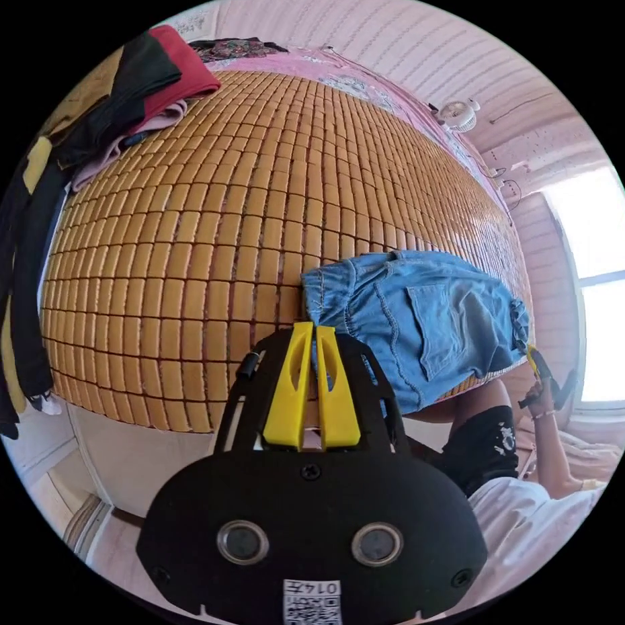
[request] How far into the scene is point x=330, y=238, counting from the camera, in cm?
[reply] 27 centimeters
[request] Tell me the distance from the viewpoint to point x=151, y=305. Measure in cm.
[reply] 18 centimeters
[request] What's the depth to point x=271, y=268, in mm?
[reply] 233 millimeters
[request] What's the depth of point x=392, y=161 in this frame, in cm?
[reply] 38 centimeters
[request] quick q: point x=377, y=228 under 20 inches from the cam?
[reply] yep
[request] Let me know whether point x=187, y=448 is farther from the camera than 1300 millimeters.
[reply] nope
